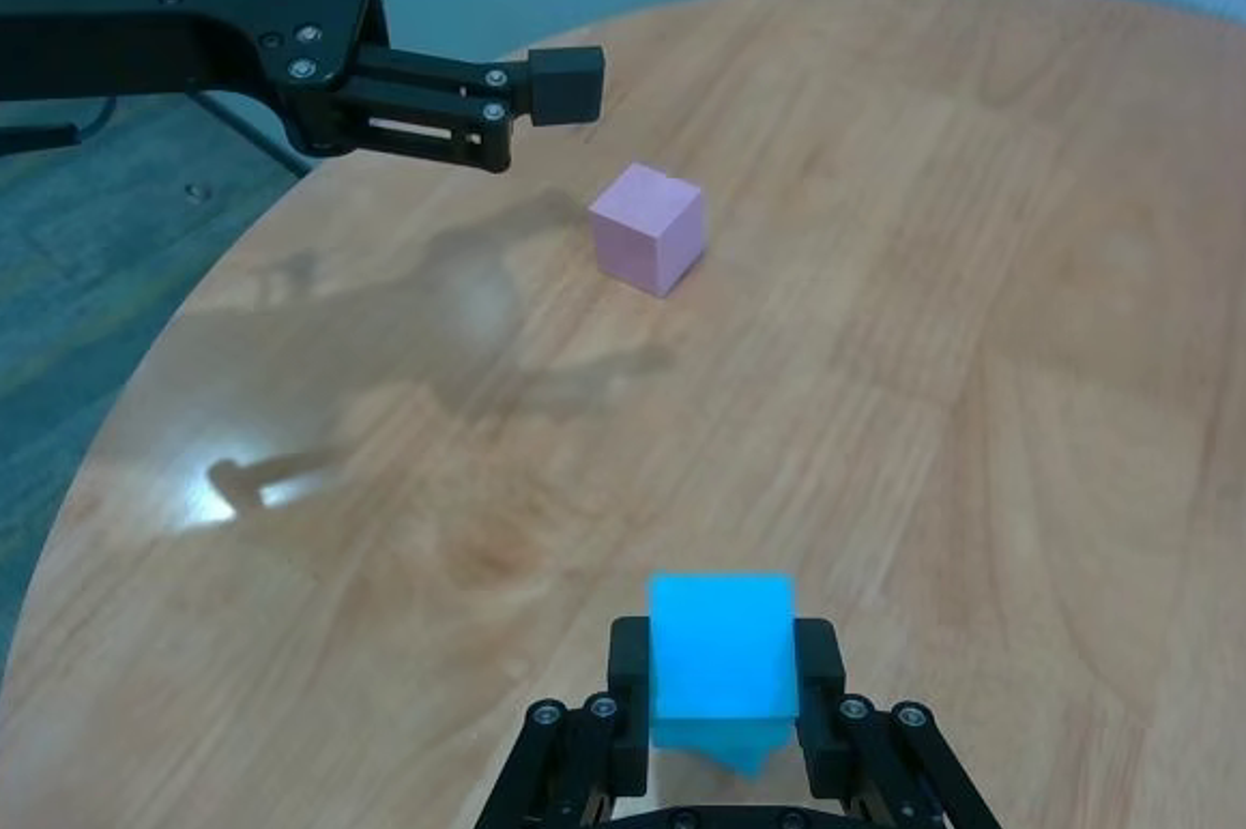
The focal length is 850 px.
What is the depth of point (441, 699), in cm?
23.5
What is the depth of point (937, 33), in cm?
40.6
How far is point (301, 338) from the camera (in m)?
0.313
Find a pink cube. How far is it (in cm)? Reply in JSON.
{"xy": [649, 215], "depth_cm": 29.7}
